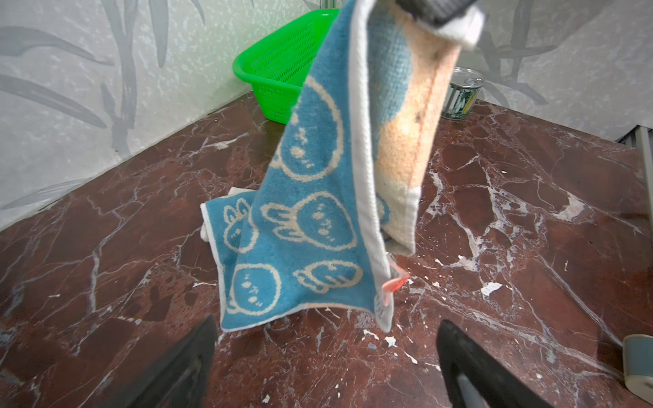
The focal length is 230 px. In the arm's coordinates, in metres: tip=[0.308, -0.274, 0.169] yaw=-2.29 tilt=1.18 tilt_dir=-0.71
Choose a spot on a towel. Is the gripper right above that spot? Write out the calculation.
Towel: at (302, 238)
Where the gripper would land: (328, 380)
Offset right in the image ≈ -0.016 m
Offset up in the image ≈ 0.068 m
Image right, in the arm's axes = (cos(yaw), sin(yaw)) = (cos(-2.29), sin(-2.29)) = (-0.659, -0.752)
Image up, in the arm's axes = (-sin(yaw), cos(yaw)) = (0.752, -0.659)
Move = offset right · image right + offset up · image up = -0.016 · (-0.659, -0.752) + 0.068 · (0.752, -0.659) = (0.062, -0.033) m
Goal = tip + move = (0.308, -0.274) + (0.062, -0.033) = (0.370, -0.307) m
Length of the move = √(0.062² + (-0.033)²) = 0.070 m
Lined up (within 0.02 m)? 0.070 ≥ 0.02, so no
